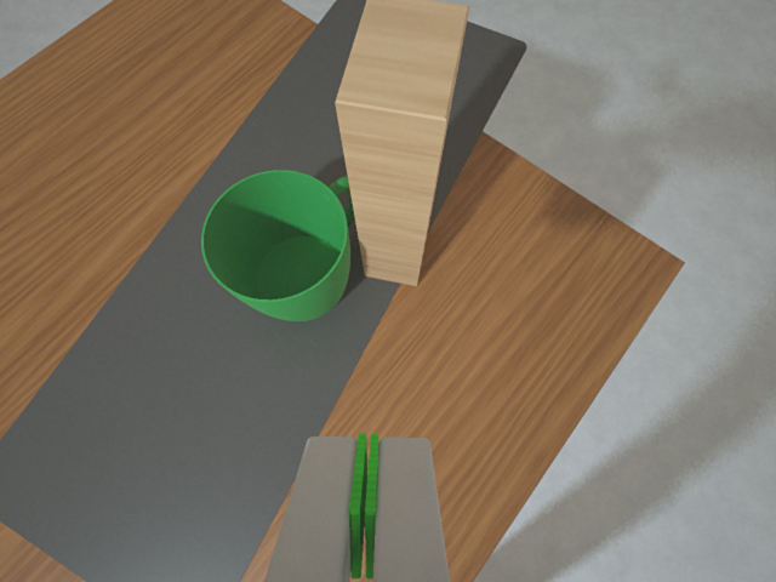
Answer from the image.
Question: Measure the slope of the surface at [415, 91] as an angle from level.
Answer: ~0°

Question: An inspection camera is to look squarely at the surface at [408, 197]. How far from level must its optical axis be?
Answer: ~0°

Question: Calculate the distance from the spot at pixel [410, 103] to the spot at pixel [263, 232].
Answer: ~8.1in

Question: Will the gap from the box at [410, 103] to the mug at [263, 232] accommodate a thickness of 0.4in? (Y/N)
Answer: N

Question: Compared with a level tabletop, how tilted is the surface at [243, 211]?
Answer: ~87°

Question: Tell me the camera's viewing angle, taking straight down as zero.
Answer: ~18°

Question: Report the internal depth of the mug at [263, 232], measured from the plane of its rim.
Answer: ~3.2in

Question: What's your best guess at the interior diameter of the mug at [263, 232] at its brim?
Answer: ~3.6in

